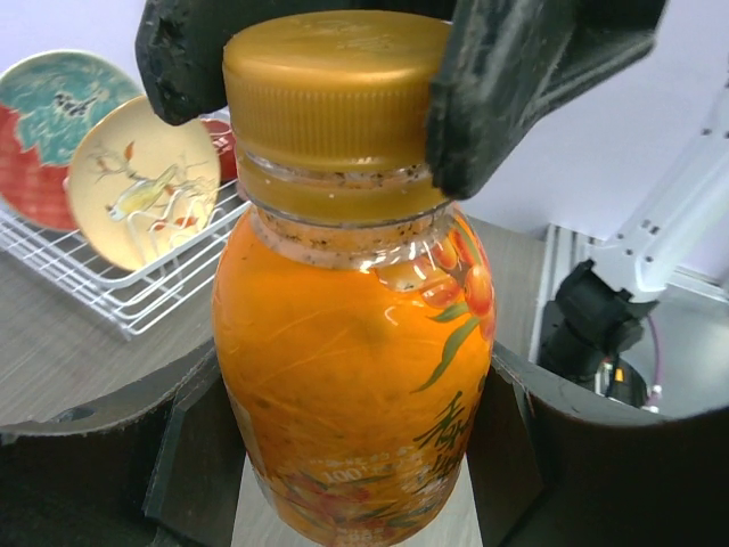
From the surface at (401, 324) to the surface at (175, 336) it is 18.8 inches.
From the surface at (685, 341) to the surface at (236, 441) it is 27.1 inches.
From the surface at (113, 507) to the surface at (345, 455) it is 1.7 inches.
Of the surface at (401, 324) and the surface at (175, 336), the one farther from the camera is the surface at (175, 336).
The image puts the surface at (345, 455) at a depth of 3.5 inches.
